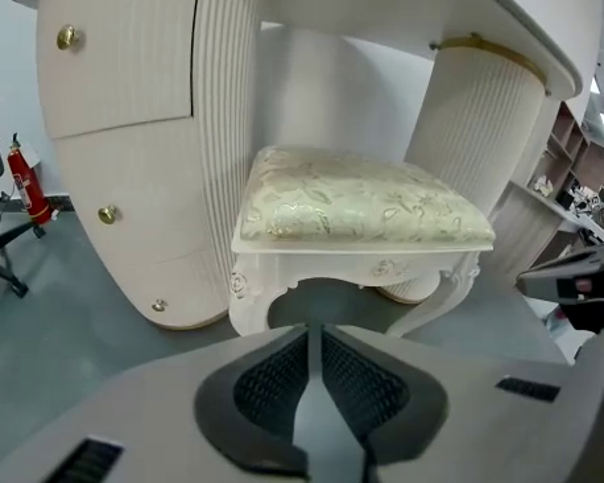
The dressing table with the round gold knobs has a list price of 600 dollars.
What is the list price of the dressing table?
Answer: 600 dollars
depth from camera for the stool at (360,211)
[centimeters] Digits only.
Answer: 17.2
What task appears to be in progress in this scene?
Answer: The gripper appears to be facing a dressing table and its seat with empty jaws, but the specific task is not clear.
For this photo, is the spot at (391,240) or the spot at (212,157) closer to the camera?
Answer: spot at (391,240)
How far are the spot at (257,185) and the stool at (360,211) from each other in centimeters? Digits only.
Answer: 10.6
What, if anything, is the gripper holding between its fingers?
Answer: Nothing
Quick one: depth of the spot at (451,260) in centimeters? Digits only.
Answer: 23.0
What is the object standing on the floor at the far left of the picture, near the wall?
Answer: A red fire extinguisher
